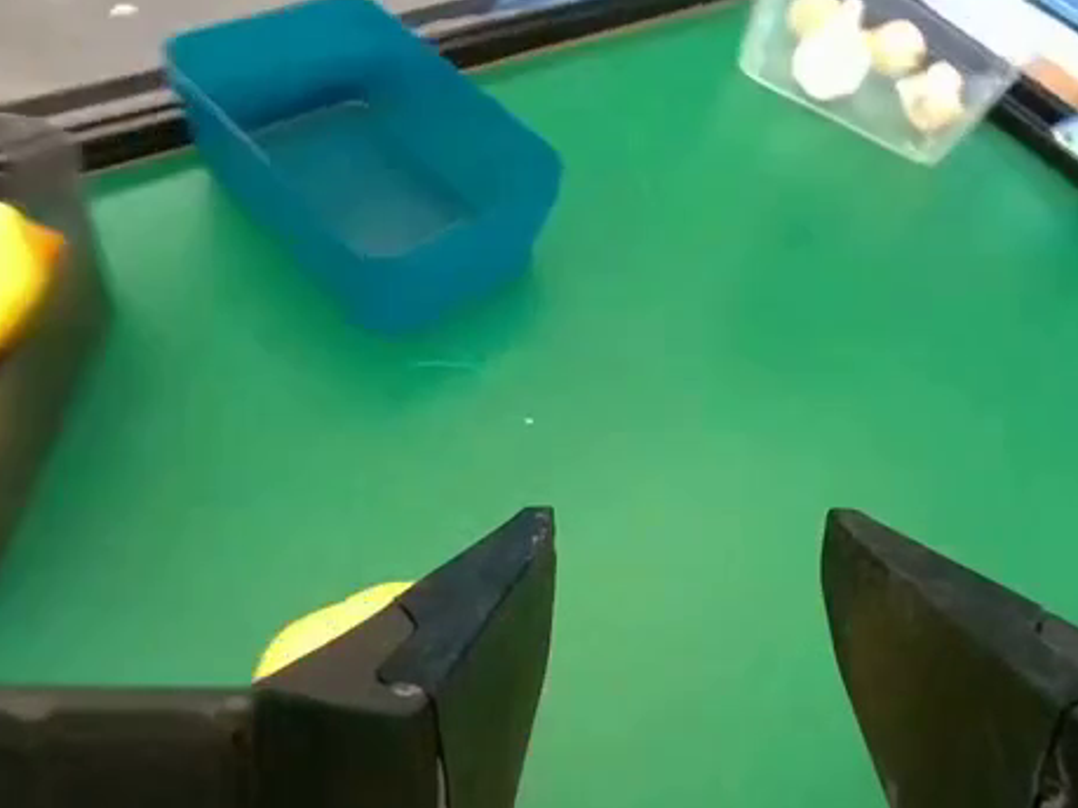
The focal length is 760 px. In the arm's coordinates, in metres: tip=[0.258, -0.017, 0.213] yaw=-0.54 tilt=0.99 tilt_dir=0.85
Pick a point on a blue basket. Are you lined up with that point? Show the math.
Blue basket: pixel (360, 153)
Where the gripper would land if lowered vertically: (470, 792)
Gap right in the image ~ -0.102 m
Gap up in the image ~ 0.343 m
Image right, in the arm's axes = (cos(yaw), sin(yaw)) = (cos(-0.54), sin(-0.54)) = (0.858, -0.514)
Image up, in the arm's axes = (-sin(yaw), cos(yaw)) = (0.514, 0.858)
Move = gap right * image right + gap up * image up = -0.102 * (0.858, -0.514) + 0.343 * (0.514, 0.858) = (0.089, 0.347) m
Target = tip + move = (0.258, -0.017) + (0.089, 0.347) = (0.347, 0.330) m
Distance to move = sqrt(0.089**2 + 0.347**2) = 0.358 m
Lined up (within 0.02 m)? 0.358 >= 0.02, so no
